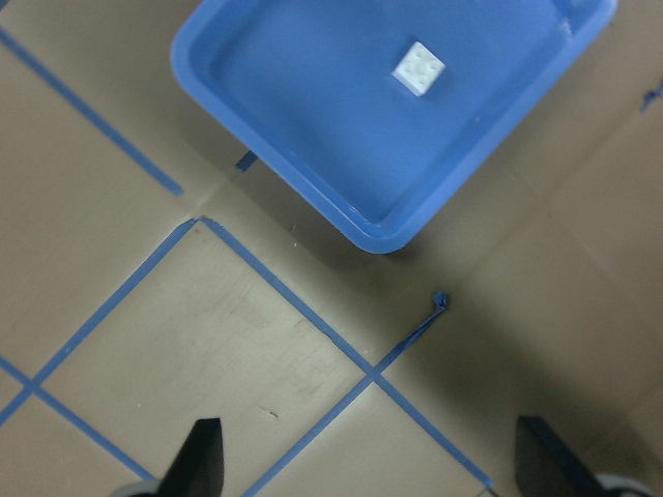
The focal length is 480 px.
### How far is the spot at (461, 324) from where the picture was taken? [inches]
19.6in

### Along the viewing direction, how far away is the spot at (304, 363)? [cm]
49.0cm

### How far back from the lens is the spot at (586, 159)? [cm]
48.0cm

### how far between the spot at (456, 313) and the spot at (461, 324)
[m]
0.014m

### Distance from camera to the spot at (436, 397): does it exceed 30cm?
yes

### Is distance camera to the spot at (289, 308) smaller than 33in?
yes

